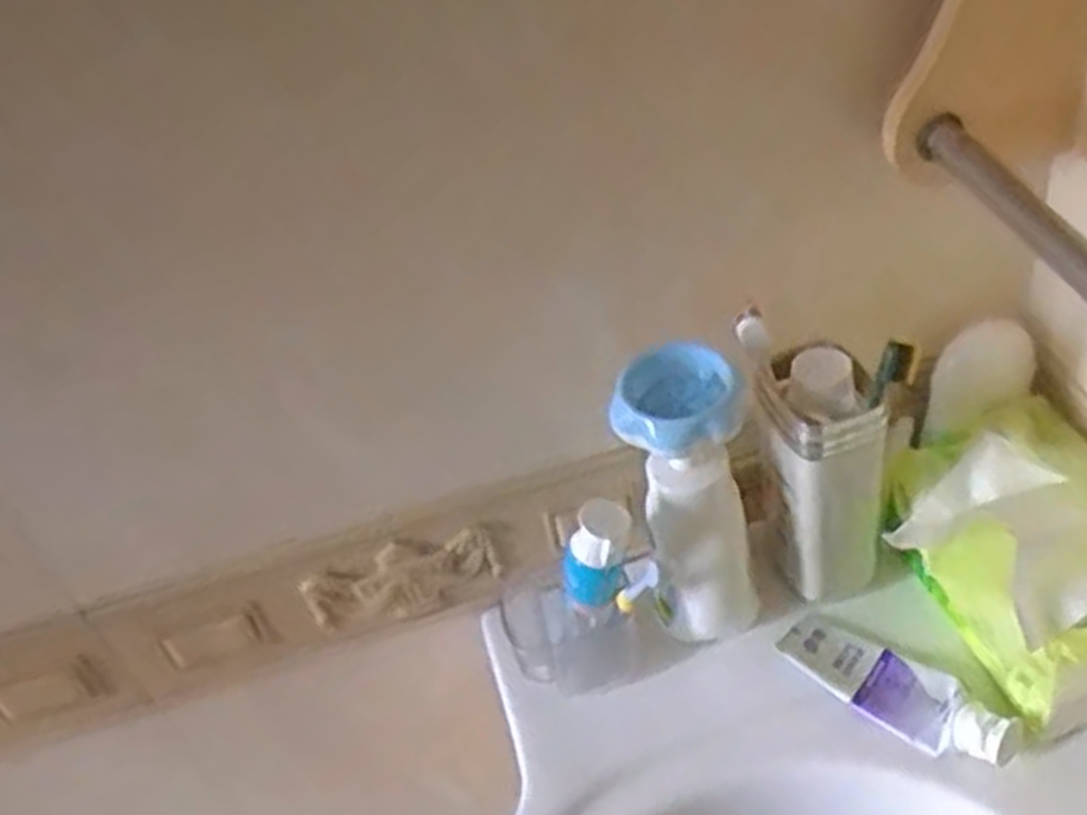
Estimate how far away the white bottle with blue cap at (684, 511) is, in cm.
61.6
